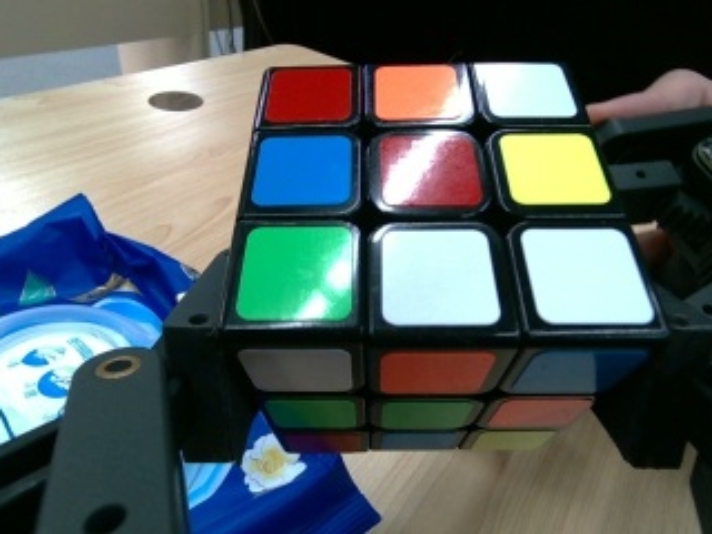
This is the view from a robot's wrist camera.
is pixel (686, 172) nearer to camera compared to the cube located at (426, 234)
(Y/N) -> N
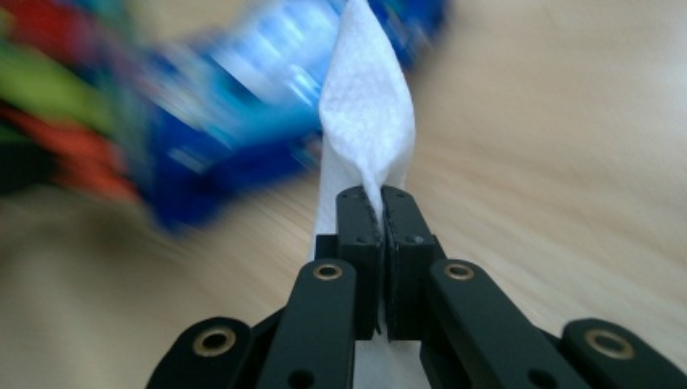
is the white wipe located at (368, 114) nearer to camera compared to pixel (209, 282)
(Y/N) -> Y
